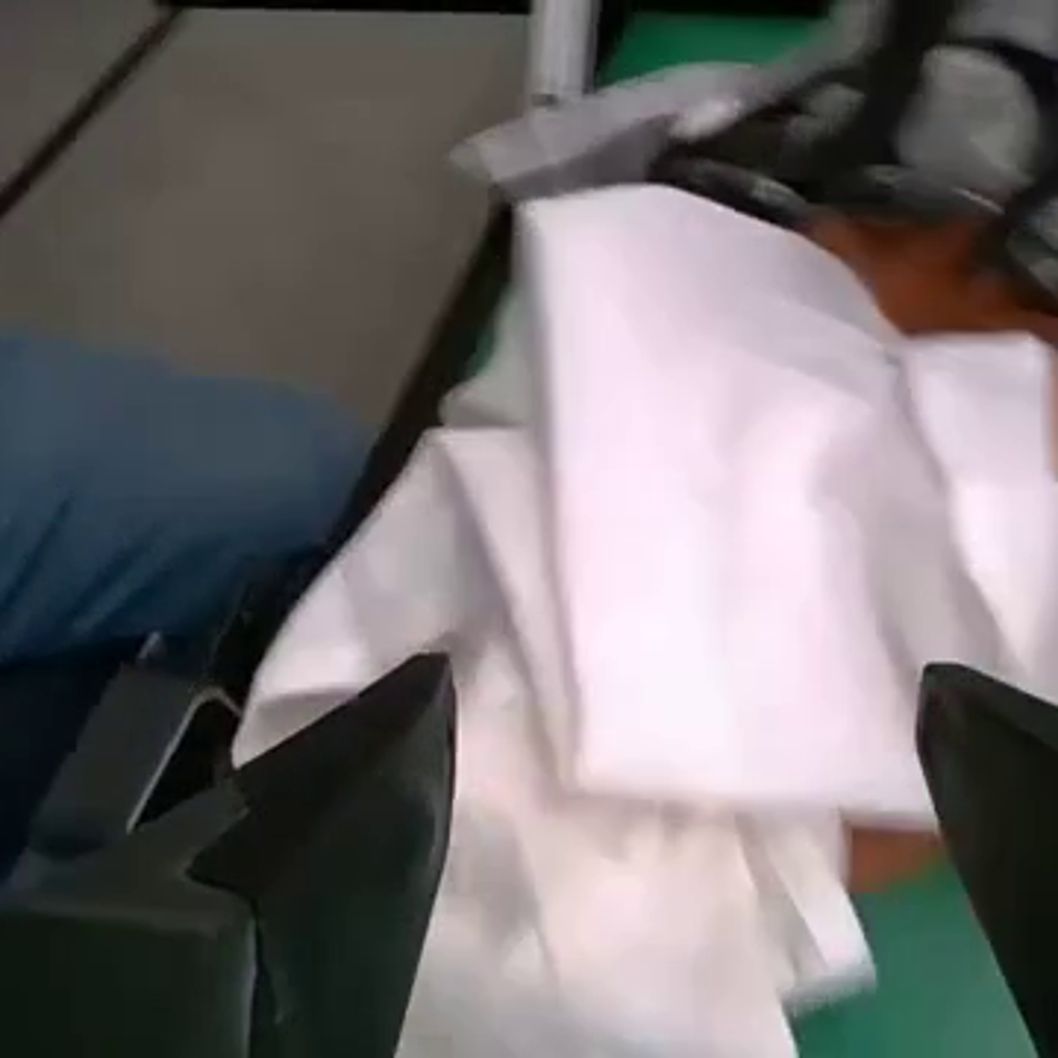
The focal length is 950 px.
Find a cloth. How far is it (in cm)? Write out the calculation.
Pixel: (733, 512)
Edges: (607, 191), (846, 877)
Apparent span = sqrt((846 - 607)^2 + (877 - 191)^2) = 726 px
Physical span ≈ 18.4 cm
Distance from the camera = focal length * physical span / apparent span = 950 * 18.4 / 726 = 24.1 cm
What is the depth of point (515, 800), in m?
0.184
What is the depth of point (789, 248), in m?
0.275
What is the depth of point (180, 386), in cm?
68.8
